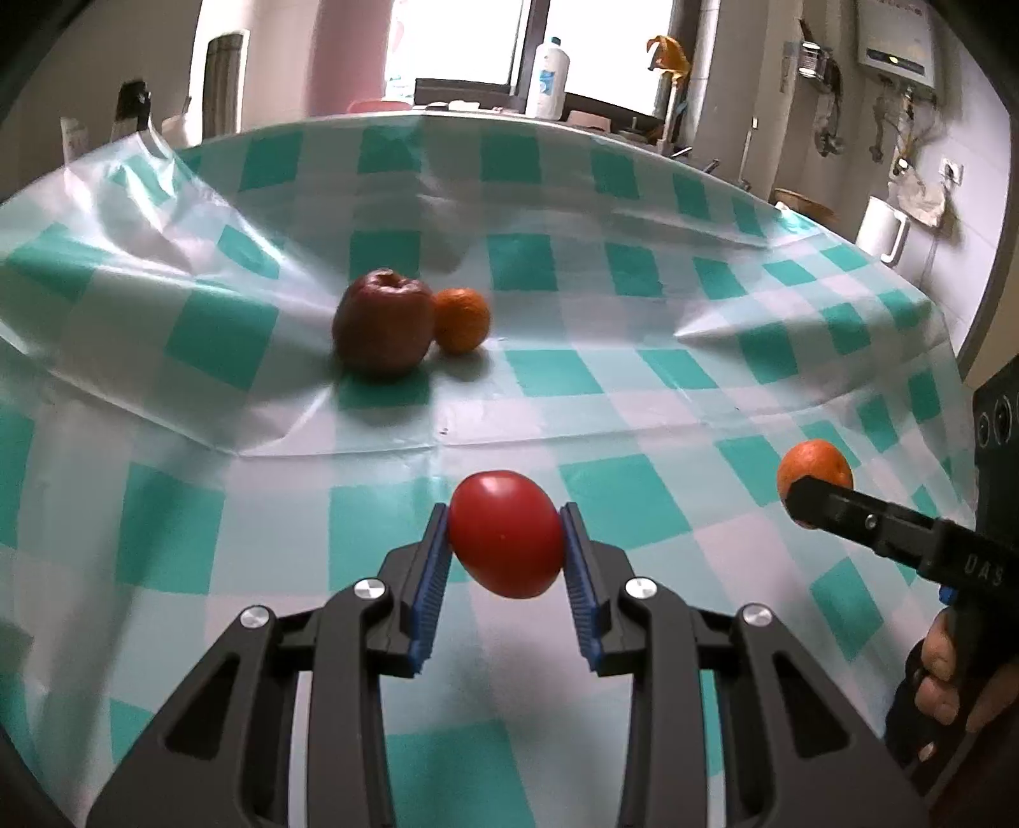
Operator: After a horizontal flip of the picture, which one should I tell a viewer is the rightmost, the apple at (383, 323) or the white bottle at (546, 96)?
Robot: The apple
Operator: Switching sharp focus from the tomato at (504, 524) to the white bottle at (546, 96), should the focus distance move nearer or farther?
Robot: Farther
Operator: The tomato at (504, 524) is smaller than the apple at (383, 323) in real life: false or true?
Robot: True
